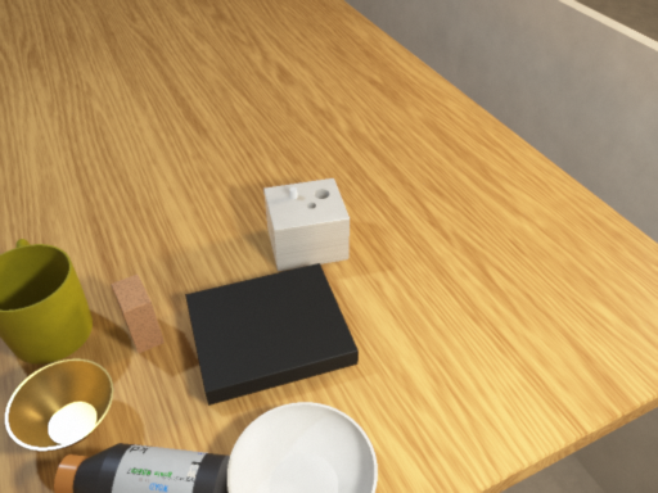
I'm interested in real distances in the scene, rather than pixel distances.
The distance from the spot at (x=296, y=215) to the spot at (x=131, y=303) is 7.2 in.
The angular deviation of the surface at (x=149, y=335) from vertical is 0 deg.
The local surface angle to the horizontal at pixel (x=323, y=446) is 33 deg.
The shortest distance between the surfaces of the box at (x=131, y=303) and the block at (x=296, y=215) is 5.3 in.
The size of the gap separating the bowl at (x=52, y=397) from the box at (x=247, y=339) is 2.8 in.
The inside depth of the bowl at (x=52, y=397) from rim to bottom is 1.3 in.
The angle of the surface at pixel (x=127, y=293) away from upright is 90 deg.
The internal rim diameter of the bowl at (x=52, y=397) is 3.1 in.
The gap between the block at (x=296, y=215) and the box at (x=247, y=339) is 0.7 in.
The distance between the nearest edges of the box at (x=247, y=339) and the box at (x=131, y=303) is 1.1 in.
